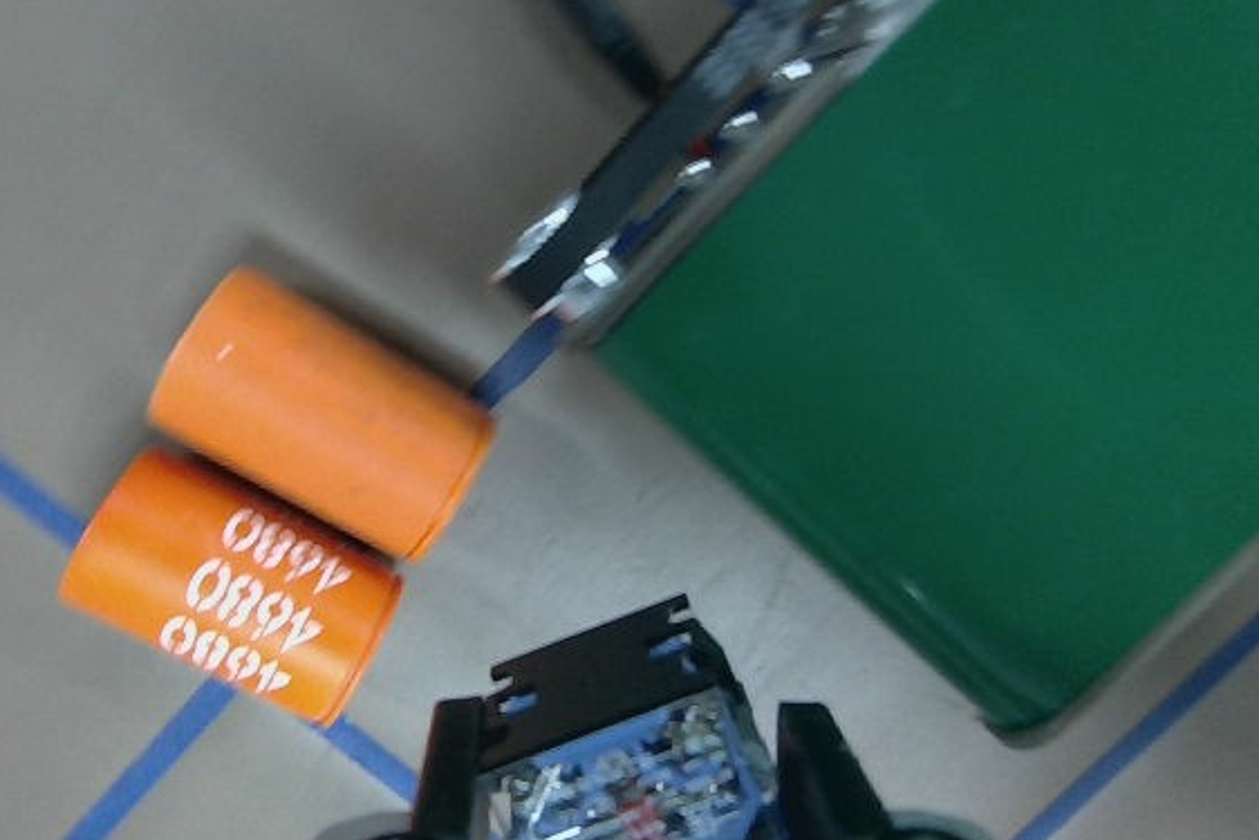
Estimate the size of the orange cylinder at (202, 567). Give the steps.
Real size ~ 8.1 cm
Endpoints: (96, 514), (373, 652)
Apparent size = sqrt((373 - 96)**2 + (652 - 514)**2) = 309 px
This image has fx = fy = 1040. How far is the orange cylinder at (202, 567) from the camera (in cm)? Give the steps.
Distance from the camera = focal length * real size / apparent size = 1040 * 8.1 / 309 = 27.3 cm
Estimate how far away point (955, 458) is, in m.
0.239
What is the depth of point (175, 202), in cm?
29.2
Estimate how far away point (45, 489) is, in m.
0.309
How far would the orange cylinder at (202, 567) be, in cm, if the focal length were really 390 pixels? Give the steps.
Distance from the camera = focal length * real size / apparent size = 390 * 8.1 / 309 = 10.2 cm
